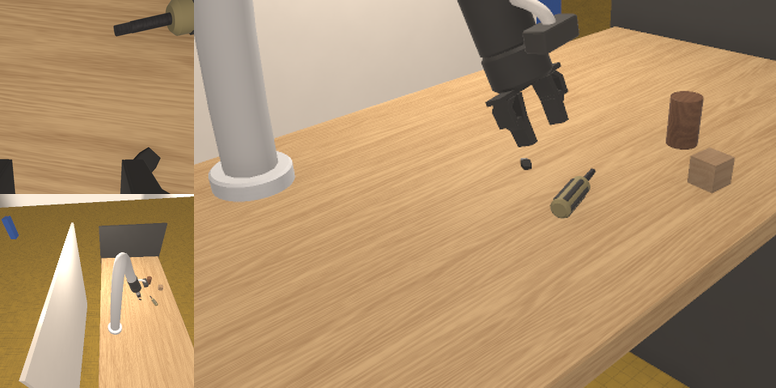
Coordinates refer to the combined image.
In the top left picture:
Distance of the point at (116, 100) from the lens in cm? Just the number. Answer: 13.8
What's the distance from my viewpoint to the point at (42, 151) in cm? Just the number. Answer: 13.6
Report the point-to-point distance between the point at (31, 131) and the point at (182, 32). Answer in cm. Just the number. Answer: 10.8
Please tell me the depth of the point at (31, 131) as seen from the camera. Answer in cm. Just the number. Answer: 13.8
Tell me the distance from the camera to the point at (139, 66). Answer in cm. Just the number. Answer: 14.0
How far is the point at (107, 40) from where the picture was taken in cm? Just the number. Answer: 14.3
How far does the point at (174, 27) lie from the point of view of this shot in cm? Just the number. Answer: 12.7
